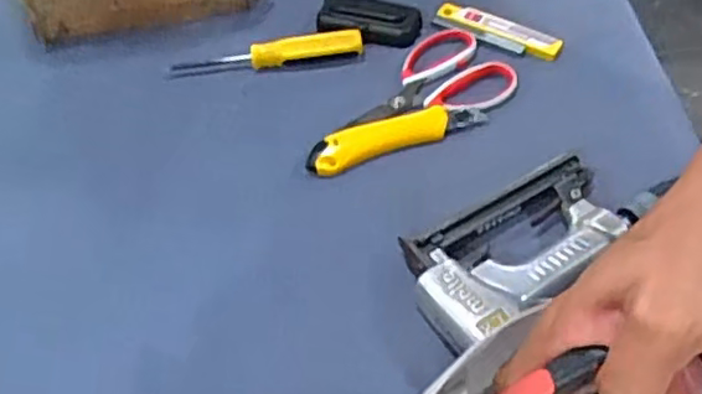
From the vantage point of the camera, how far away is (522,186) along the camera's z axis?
0.634m

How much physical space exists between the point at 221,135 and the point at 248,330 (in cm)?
21.6

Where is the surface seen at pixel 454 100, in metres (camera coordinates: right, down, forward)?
(0.100, -0.093, 0.721)

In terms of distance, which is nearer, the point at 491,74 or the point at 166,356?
the point at 166,356

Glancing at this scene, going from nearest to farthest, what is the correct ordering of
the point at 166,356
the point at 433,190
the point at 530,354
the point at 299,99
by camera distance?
the point at 530,354 → the point at 166,356 → the point at 433,190 → the point at 299,99

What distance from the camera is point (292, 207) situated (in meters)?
0.676

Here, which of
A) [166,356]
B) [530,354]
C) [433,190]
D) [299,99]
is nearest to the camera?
[530,354]

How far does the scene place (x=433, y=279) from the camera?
0.563 m

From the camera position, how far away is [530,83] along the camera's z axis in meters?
0.736

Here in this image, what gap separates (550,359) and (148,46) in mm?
632

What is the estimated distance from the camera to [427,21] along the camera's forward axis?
0.801m

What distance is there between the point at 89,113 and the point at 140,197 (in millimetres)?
133

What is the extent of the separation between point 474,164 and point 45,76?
1.531 ft

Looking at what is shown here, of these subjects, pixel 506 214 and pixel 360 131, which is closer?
pixel 506 214

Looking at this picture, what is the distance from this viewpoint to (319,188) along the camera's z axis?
679mm

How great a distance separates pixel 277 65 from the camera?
2.509 feet

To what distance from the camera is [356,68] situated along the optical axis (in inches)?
30.25

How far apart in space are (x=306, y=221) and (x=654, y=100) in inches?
14.22

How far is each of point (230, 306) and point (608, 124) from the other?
393 mm

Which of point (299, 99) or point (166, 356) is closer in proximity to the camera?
point (166, 356)

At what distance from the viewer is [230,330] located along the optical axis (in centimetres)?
59.9

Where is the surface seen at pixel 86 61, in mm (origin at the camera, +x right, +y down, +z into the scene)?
(-284, -146, 800)

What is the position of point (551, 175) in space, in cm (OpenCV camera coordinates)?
(17.2, -1.9, 64.0)
